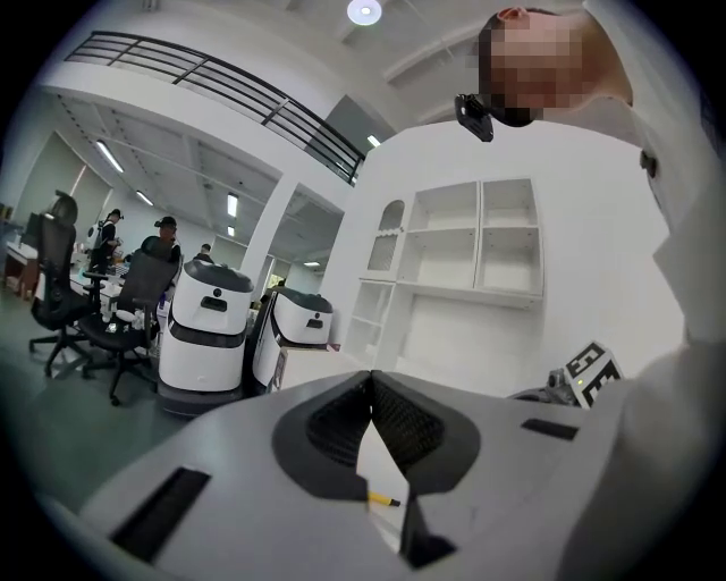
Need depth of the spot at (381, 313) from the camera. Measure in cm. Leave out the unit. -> 122.4
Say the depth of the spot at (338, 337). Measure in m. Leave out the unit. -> 1.661
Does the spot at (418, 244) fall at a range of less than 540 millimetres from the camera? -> no
